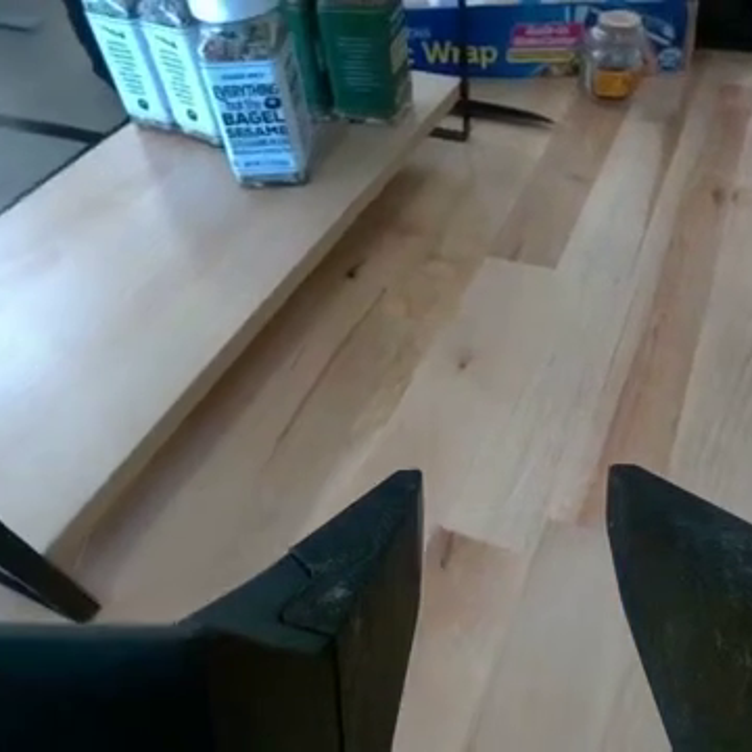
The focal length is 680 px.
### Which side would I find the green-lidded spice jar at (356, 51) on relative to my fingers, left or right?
left

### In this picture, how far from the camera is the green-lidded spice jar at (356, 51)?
15.6 inches

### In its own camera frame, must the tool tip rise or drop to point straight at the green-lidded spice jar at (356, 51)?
up

